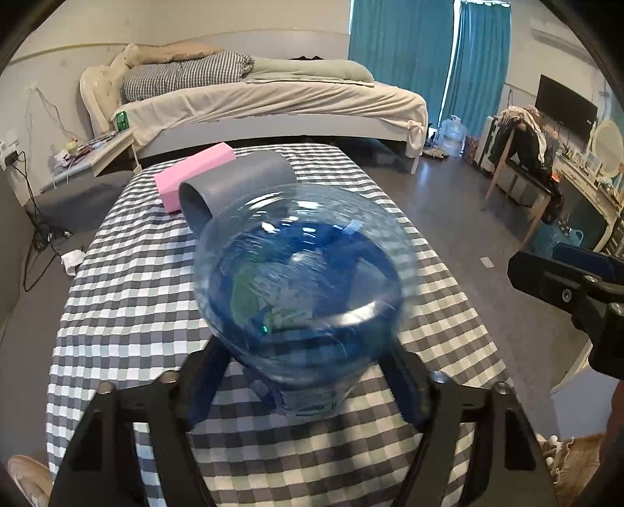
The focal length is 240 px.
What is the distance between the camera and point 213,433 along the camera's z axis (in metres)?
0.110

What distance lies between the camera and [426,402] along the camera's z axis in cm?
6.1

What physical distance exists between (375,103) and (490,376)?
4.837 feet

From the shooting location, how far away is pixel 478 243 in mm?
1054

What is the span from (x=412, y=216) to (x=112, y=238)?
49.61 inches

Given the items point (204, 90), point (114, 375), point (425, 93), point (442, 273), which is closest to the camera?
point (114, 375)

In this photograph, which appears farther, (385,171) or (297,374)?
(385,171)

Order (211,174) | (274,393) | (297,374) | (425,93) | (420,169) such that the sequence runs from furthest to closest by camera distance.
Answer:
1. (425,93)
2. (420,169)
3. (211,174)
4. (274,393)
5. (297,374)

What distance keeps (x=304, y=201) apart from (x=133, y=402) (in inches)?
3.65

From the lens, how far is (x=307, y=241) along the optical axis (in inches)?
2.86

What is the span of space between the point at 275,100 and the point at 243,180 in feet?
3.959

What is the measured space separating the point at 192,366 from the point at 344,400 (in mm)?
97

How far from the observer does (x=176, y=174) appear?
0.224 m

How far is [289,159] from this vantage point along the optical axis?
0.361 m

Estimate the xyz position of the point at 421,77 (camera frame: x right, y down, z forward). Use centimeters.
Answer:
(157.4, -252.4, 214.4)

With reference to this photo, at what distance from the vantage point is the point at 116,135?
0.793 metres

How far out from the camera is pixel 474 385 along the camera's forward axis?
0.129m

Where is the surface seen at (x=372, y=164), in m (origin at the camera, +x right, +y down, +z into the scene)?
(0.501, -0.739, 1.579)

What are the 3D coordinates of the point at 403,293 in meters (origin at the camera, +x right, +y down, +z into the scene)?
(0.031, 0.008, 0.069)

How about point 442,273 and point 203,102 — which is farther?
point 203,102

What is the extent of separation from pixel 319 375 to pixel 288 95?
1.381 m

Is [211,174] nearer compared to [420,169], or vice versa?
[211,174]

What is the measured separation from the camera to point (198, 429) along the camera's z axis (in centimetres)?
11.0
